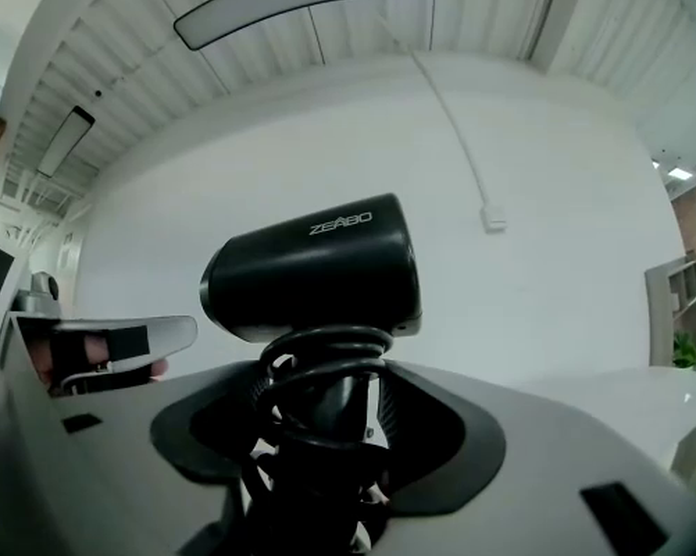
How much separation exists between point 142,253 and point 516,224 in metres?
1.804

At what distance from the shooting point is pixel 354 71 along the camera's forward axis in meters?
0.883

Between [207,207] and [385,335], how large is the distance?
3.503 ft

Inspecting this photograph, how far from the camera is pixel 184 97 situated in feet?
3.010

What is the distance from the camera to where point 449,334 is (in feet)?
2.143

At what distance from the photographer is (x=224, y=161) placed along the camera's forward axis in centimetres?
87.2

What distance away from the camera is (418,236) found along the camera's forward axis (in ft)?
2.339

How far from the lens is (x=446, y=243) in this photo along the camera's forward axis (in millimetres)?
698

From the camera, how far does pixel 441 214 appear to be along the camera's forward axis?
0.715 metres

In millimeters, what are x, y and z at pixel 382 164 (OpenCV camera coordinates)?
(146, -449, 767)

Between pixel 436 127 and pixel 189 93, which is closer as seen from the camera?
pixel 436 127

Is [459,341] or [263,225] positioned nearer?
[459,341]

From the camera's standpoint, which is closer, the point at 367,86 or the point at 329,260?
the point at 329,260

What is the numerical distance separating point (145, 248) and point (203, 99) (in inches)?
45.26

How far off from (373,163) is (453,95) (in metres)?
0.636

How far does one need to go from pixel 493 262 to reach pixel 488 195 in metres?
0.263

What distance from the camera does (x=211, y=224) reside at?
0.816 metres

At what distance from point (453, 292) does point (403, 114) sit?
80.8 centimetres

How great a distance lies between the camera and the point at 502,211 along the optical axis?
2.216ft

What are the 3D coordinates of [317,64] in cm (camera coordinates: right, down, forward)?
(-15.9, -134.2, 93.3)

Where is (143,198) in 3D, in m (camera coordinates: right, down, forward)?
(-1.317, -0.499, 0.931)

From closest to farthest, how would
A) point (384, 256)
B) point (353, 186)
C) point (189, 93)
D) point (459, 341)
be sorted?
point (384, 256) → point (459, 341) → point (353, 186) → point (189, 93)

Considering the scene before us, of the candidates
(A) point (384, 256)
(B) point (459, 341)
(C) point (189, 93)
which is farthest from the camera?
(C) point (189, 93)
